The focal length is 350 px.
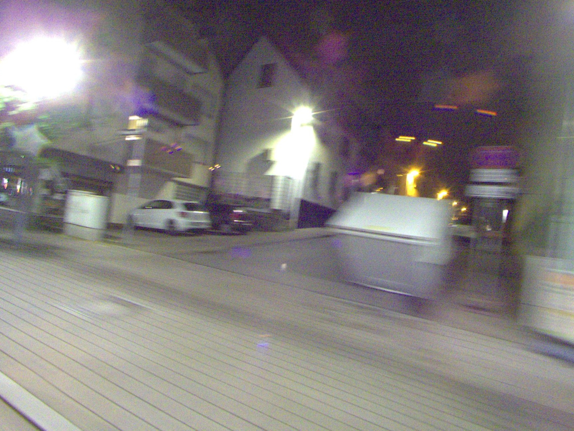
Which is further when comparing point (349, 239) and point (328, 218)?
point (328, 218)

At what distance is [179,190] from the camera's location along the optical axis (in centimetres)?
2014

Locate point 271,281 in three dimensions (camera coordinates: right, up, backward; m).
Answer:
(-0.35, -1.41, -7.85)

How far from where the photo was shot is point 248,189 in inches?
798

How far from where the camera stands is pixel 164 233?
15161mm

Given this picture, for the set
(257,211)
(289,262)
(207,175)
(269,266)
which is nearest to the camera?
(269,266)

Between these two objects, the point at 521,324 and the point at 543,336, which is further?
the point at 521,324

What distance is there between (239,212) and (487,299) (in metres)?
11.7

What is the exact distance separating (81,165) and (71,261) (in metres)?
9.26

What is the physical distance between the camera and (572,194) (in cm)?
634

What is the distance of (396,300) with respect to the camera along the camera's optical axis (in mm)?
7170

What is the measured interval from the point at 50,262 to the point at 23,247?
6.78ft

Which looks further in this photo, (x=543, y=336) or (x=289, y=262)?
(x=289, y=262)

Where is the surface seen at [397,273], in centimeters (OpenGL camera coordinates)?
(227, -115, -729)

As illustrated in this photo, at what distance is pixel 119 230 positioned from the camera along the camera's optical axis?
14.9 metres

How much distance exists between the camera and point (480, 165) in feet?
22.5

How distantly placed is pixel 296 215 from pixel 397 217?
1289cm

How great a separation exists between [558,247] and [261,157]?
16593 mm

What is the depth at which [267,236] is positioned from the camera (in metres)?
17.0

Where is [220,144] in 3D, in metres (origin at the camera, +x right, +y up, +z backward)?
(-4.36, 4.47, -23.32)

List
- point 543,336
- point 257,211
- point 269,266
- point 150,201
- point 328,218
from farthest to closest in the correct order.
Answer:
1. point 328,218
2. point 257,211
3. point 150,201
4. point 269,266
5. point 543,336

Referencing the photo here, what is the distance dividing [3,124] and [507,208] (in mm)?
69524

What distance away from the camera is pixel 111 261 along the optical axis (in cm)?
813
